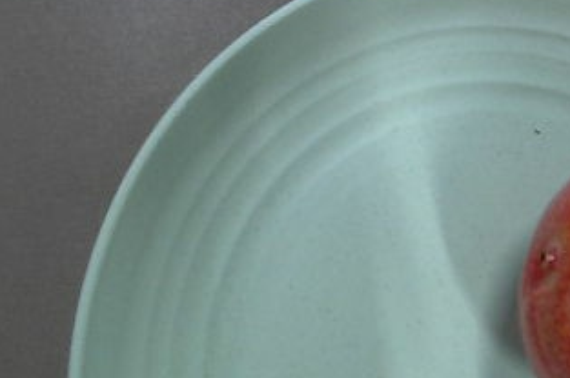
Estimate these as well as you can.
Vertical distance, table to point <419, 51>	0.015 m.
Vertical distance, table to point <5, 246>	0.000 m.
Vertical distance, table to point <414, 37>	0.017 m.
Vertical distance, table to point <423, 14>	0.020 m.
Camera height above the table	0.239 m.
